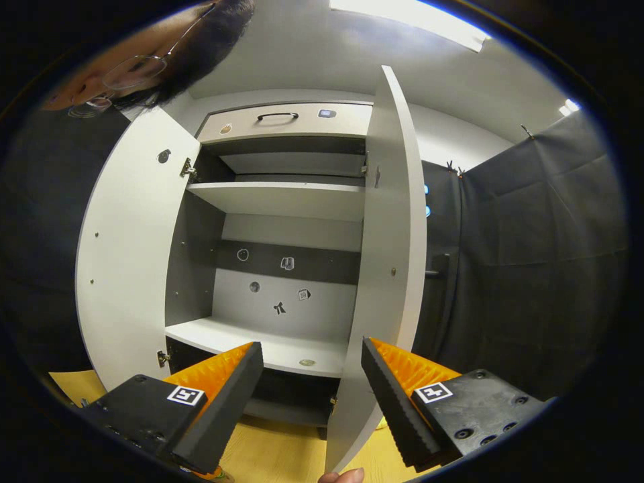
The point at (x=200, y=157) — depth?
20.5 in.
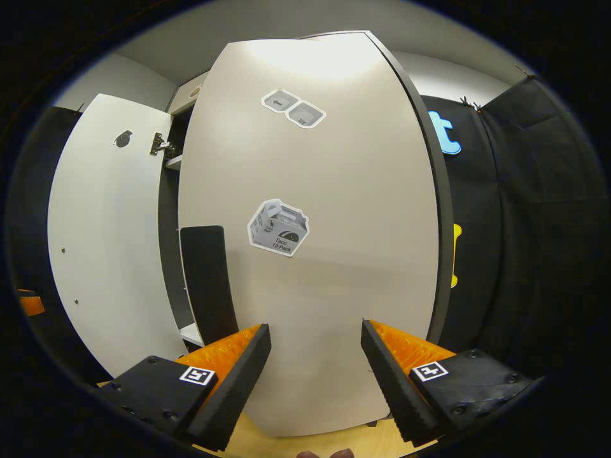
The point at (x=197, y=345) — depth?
15.0 in.
